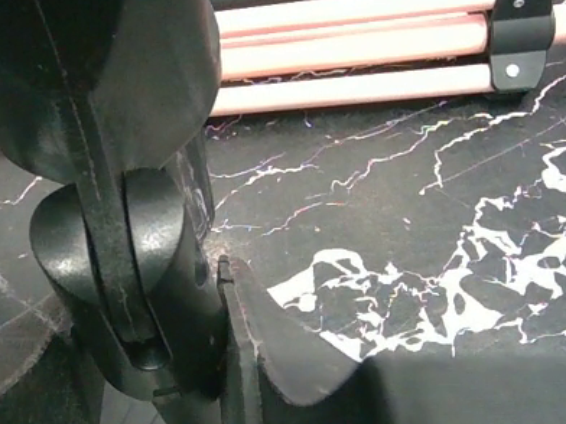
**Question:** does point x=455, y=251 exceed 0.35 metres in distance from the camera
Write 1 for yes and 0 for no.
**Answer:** 0

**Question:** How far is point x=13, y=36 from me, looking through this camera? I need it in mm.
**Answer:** 60 millimetres

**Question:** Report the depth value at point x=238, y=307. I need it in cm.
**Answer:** 10.7 centimetres

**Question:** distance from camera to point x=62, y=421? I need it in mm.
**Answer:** 90 millimetres

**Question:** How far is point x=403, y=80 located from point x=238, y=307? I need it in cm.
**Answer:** 23.1 centimetres

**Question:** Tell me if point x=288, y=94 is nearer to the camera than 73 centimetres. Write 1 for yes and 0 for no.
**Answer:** 1

